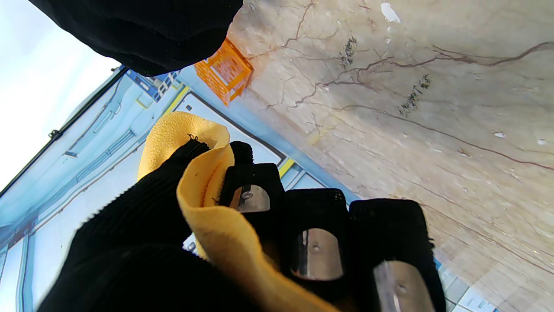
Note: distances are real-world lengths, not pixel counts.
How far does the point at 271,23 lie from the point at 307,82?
2.73 inches

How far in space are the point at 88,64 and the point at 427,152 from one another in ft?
4.01

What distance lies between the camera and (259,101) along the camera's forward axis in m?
0.51

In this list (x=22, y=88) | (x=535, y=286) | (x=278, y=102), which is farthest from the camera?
(x=22, y=88)

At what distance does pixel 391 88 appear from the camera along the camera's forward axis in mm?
161

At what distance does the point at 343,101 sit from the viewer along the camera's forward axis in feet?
0.74

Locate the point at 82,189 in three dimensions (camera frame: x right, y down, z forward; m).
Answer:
(-0.638, 0.085, 0.793)

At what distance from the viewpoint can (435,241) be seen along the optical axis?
1.047 ft

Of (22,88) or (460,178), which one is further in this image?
(22,88)

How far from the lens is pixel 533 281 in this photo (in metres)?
0.20

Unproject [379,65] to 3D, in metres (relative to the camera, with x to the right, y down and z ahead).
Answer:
(0.071, -0.064, 0.154)

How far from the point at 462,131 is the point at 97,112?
1167 millimetres

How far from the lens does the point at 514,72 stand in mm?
96

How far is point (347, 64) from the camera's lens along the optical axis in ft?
0.59

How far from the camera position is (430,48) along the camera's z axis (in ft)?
0.39

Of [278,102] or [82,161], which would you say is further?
[82,161]

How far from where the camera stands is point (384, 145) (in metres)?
0.23

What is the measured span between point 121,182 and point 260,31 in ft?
2.29

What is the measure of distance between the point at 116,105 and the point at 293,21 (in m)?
0.98

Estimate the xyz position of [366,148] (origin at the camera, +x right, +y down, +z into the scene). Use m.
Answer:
(0.108, -0.017, 0.267)

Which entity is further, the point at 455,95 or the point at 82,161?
the point at 82,161

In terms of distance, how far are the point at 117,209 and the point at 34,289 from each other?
87.1 centimetres

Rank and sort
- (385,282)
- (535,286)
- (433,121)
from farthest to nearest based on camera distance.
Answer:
1. (535,286)
2. (433,121)
3. (385,282)
